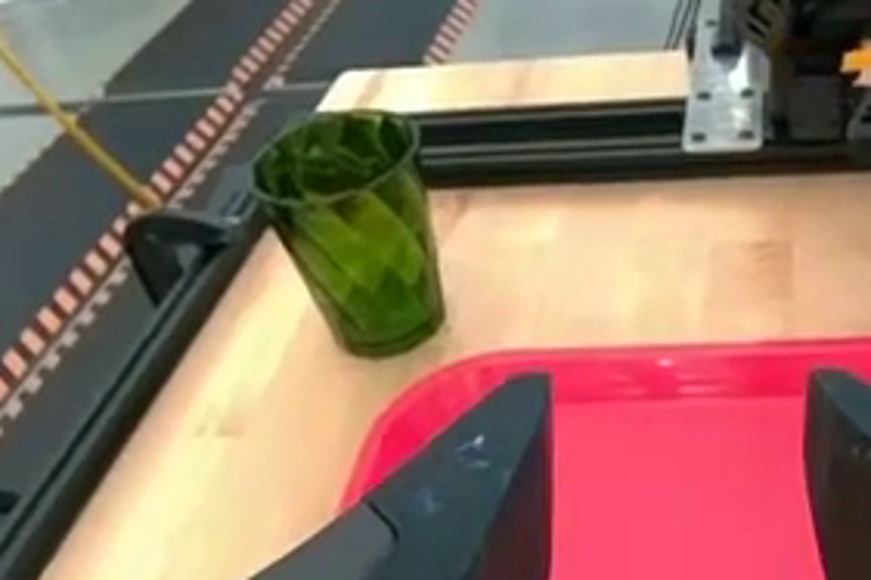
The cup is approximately 7.2 centimeters in width.
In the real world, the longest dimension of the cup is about 13.0 centimeters.
